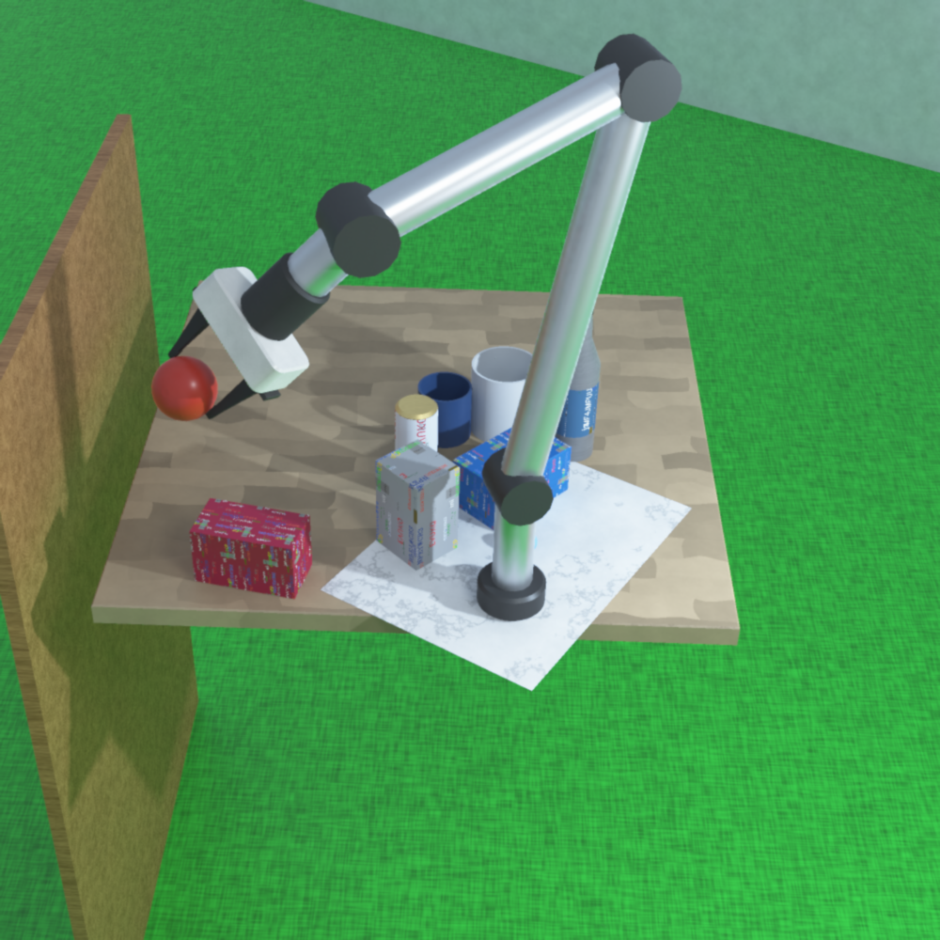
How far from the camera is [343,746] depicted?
286.6cm

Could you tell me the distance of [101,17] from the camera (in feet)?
19.099

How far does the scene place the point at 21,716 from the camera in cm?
290.5

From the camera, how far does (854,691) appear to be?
3.019m

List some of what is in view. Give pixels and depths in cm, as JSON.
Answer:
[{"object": "box", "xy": [251, 548], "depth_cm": 175.2}]

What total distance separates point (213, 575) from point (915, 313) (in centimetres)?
291.4

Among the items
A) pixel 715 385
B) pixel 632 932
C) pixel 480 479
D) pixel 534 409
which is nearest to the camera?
pixel 534 409

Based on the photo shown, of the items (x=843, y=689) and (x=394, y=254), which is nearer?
(x=394, y=254)

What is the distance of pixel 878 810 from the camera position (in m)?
2.775

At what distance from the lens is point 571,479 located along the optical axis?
198.4cm

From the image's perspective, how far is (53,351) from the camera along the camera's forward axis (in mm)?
1858

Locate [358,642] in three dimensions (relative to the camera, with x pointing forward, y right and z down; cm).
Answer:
(309.4, -22.8, 35.3)

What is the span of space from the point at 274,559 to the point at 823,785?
1469 mm

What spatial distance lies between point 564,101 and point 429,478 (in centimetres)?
53.3

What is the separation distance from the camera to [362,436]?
2050 millimetres

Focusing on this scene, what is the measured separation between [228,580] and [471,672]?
4.280 feet

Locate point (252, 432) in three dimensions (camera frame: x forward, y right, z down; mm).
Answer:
(2050, -295, -50)

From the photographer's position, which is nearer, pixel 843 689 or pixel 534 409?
pixel 534 409
